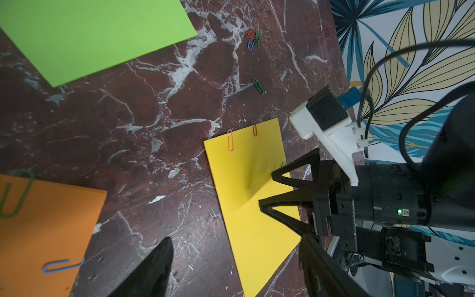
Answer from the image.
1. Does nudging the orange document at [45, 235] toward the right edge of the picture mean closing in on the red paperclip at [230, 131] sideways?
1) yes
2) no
1) yes
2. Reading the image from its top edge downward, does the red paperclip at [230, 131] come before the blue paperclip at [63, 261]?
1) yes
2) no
1) yes
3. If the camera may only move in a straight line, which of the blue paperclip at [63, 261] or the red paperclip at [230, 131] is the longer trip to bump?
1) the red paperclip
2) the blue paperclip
1) the red paperclip
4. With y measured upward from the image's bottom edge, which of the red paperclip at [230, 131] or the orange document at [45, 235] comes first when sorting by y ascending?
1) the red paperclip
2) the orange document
2) the orange document
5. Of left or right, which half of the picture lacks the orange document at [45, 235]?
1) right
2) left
1) right
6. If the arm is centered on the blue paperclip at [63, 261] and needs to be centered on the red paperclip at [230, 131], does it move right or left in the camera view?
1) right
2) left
1) right
